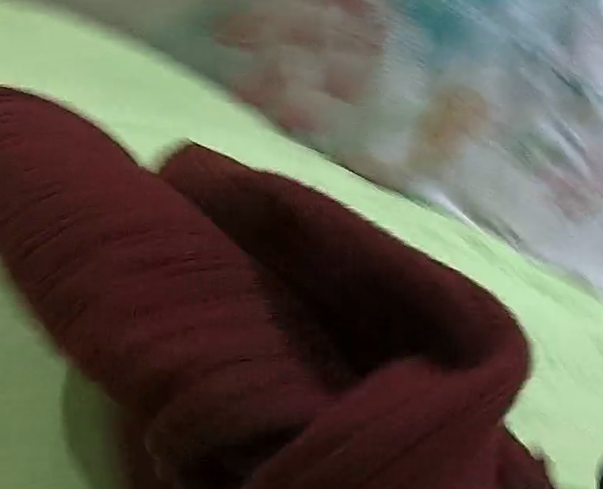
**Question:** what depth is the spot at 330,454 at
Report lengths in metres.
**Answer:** 0.066 metres

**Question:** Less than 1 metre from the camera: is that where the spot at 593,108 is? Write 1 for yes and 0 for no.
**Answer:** 1

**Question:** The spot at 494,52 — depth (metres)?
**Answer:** 0.541 metres

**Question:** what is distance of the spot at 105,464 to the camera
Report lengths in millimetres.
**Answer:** 200 millimetres

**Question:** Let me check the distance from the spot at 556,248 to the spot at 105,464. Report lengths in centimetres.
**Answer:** 72.2 centimetres

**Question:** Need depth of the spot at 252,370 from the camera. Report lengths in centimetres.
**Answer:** 8.7 centimetres

